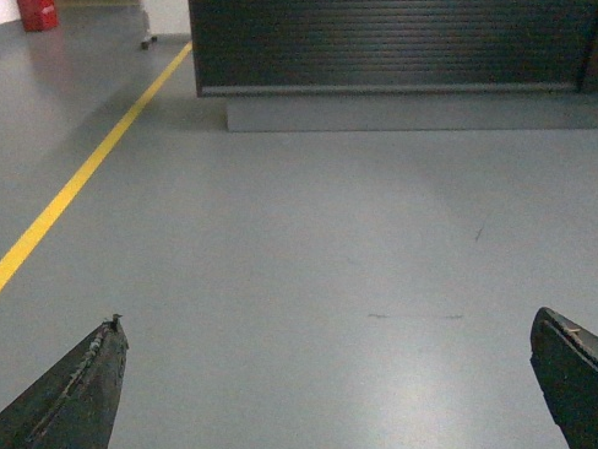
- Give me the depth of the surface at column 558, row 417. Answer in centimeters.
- 9.2 cm
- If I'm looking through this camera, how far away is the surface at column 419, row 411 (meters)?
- 0.785 m
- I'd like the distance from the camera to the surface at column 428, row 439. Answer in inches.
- 29.3 in
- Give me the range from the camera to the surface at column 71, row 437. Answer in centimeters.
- 7.7 cm
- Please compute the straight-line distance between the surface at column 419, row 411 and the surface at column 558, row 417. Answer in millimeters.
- 753 mm
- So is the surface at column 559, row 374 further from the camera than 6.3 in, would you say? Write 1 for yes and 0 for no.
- 0
